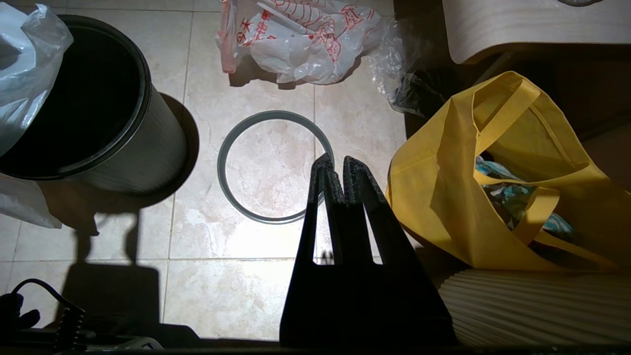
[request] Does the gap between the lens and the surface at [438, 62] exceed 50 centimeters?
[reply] Yes
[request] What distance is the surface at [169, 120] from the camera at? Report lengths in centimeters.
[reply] It's 59.2 centimeters away.
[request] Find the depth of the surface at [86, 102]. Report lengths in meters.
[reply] 0.598 meters.
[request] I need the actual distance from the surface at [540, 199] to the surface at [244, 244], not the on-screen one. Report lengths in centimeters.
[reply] Roughly 54.5 centimeters in a straight line.
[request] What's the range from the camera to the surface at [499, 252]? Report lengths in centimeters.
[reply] The surface at [499, 252] sits about 45.2 centimeters away.
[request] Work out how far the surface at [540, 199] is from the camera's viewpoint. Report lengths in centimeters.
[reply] About 40.1 centimeters from the camera.
